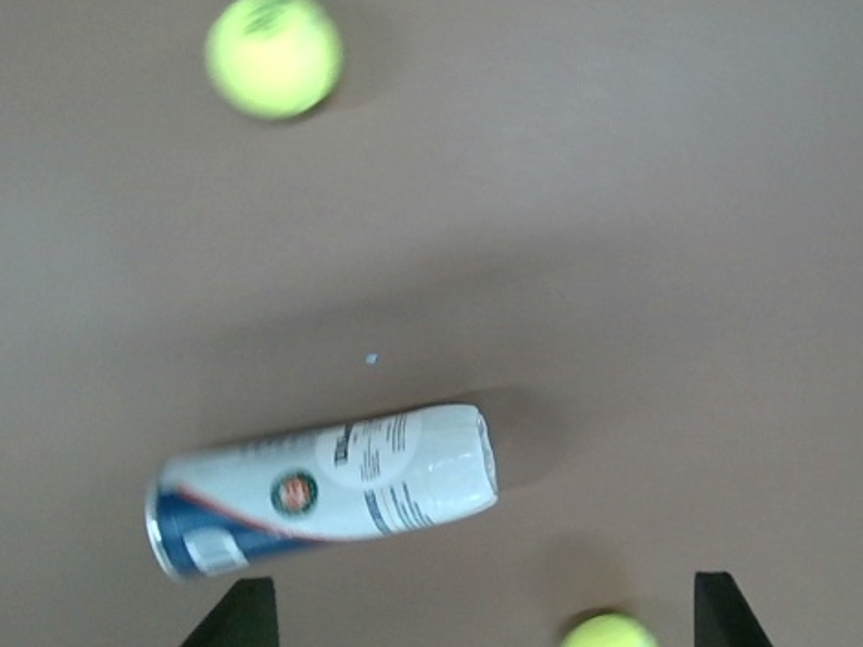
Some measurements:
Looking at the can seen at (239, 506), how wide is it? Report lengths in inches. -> ~2.8 in.
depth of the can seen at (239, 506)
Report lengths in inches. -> ~17.1 in.
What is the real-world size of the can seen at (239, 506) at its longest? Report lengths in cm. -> ~21.7 cm.
